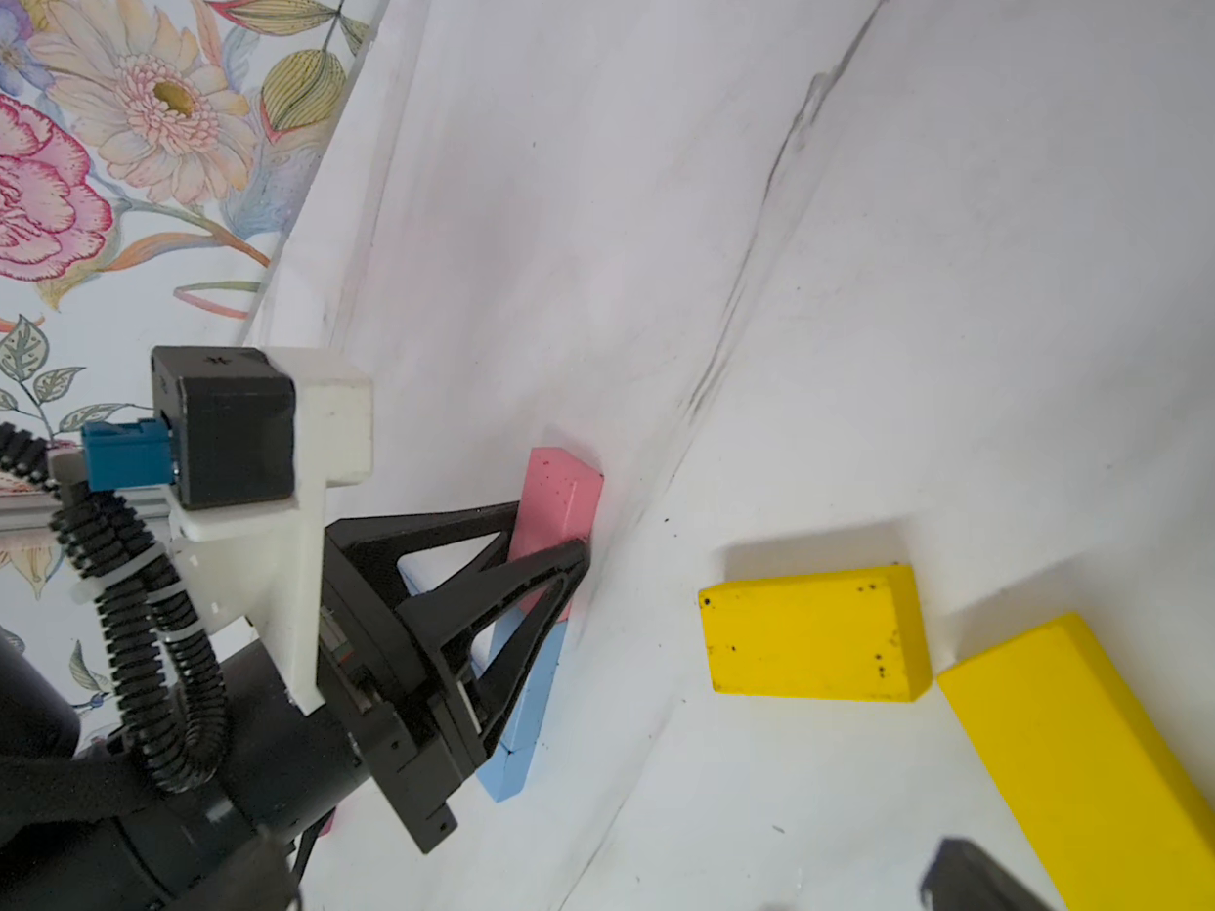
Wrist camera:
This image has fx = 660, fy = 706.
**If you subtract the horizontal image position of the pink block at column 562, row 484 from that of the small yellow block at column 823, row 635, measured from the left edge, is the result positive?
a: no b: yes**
b

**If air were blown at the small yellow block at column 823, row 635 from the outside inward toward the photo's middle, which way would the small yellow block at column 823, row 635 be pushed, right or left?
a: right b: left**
b

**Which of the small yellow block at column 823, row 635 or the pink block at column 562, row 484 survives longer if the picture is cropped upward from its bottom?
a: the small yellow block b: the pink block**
b

